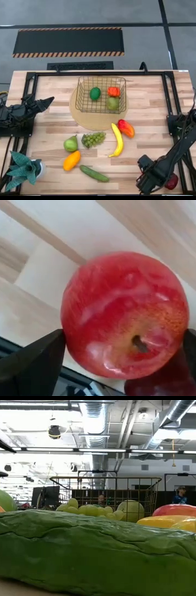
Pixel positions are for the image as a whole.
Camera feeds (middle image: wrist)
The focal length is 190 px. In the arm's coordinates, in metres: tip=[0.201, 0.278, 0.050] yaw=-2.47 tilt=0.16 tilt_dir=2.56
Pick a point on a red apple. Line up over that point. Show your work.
Red apple: at (125, 315)
Spot straight below the gripper: (124, 337)
Offset right in the picture ≈ -0.002 m
Offset up in the picture ≈ 0.022 m
Picture right, in the arm's axes = (cos(yaw), sin(yaw)) = (cos(-2.47), sin(-2.47)) = (-0.783, -0.622)
Picture up, in the arm's axes = (-sin(yaw), cos(yaw)) = (0.622, -0.783)
Move = offset right * picture right + offset up * picture up = -0.002 * (-0.783, -0.622) + 0.022 * (0.622, -0.783) = (0.015, -0.016) m
Target = tip + move = (0.201, 0.278) + (0.015, -0.016) = (0.216, 0.262) m
Length of the move = sqrt(0.015^2 + (-0.016)^2) = 0.022 m
Already lined up (within 0.02 m)? 0.022 >= 0.02, so no
